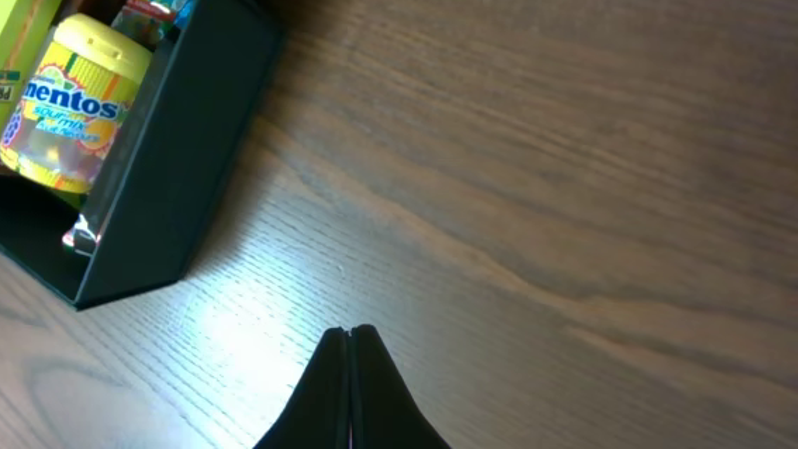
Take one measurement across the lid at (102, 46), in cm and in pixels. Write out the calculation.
Real size: about 2.0 cm
Opposite edges: (95, 62), (111, 29)
Size in the image = sqrt((111 - 95)^2 + (62 - 29)^2) = 37 px
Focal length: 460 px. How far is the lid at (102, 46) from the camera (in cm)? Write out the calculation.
Depth = focal length * real size / size in the image = 460 * 2.0 / 37 = 24.9 cm
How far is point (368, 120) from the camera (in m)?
0.264
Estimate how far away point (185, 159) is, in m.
0.252
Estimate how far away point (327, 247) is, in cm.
27.1
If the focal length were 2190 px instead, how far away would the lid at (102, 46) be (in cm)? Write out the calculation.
Depth = focal length * real size / size in the image = 2190 * 2.0 / 37 = 118.4 cm
